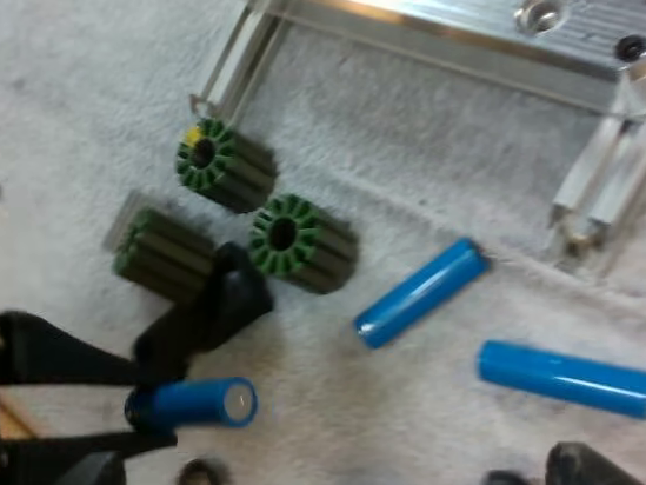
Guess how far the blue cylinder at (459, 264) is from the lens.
Along the camera's viewing axis, the blue cylinder at (459, 264) is 31.1 cm out.
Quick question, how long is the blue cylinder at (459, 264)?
From one end to the other, the blue cylinder at (459, 264) is roughly 6.4 cm.
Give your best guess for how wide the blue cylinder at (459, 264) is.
A gripper closing on the blue cylinder at (459, 264) needs an opening of about 1.8 cm.
